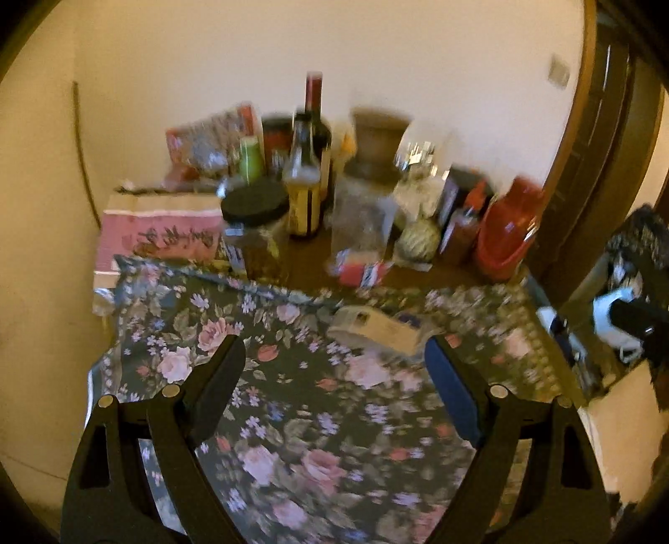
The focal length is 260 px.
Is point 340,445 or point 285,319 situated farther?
point 285,319

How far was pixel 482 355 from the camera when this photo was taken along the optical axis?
0.316 m

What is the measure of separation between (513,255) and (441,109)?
0.392 metres

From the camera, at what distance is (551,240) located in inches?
49.45

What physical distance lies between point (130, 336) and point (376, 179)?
41.1cm

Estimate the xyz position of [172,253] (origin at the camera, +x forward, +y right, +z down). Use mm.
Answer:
(346, -256, -26)

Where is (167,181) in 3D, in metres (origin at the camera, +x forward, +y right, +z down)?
(0.409, -0.332, -0.174)

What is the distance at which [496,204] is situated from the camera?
0.365m

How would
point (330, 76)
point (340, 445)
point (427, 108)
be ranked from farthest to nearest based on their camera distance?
point (427, 108) → point (330, 76) → point (340, 445)

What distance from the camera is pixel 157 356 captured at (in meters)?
0.276

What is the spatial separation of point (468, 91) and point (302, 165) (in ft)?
1.541

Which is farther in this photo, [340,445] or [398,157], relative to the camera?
[398,157]

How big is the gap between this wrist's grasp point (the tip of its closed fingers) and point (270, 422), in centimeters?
19.6

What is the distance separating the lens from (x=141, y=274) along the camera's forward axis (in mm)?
307

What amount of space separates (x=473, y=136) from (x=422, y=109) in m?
0.165

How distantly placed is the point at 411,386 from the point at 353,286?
16.1 centimetres

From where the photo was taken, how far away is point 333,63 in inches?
16.51

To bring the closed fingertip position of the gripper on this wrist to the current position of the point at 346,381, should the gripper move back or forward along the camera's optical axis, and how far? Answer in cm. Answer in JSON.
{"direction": "forward", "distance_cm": 16.0}

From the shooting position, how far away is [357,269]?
0.355 metres

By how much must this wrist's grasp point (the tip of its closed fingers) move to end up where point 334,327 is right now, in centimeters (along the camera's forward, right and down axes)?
(18.9, 0.0, 3.8)

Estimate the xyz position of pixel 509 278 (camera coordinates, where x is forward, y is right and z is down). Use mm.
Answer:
(400, 327, 16)

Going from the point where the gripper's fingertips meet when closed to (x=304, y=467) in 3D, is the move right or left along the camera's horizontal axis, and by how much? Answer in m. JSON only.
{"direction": "left", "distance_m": 0.033}

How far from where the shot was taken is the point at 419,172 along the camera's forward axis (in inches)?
22.23

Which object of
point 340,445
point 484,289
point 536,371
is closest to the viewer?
point 340,445

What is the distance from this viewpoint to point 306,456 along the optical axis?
0.225 metres

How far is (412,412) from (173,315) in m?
0.331
